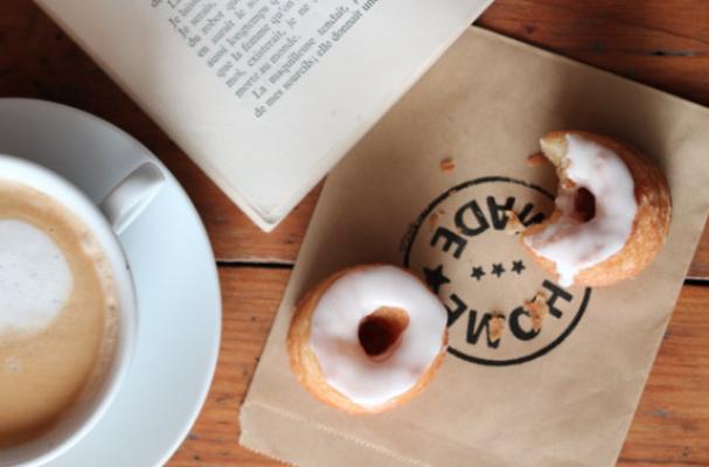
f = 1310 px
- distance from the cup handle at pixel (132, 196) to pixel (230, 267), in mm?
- About 86 mm, straight-line.
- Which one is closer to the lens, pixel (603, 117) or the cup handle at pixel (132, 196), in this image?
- The closer one is the cup handle at pixel (132, 196).
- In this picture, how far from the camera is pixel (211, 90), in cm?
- Estimated at 50.4 cm.
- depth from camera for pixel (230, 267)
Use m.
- Maybe 0.522 m.
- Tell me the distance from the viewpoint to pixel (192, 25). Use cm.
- Roughly 50.2 cm.
